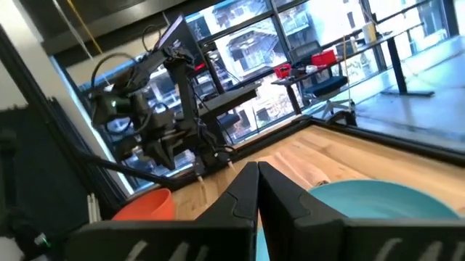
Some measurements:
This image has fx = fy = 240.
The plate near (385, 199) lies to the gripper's right.
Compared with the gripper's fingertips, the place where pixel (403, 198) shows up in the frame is lower.
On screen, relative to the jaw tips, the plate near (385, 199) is lower.
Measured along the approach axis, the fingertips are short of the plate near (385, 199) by 19.6 cm.
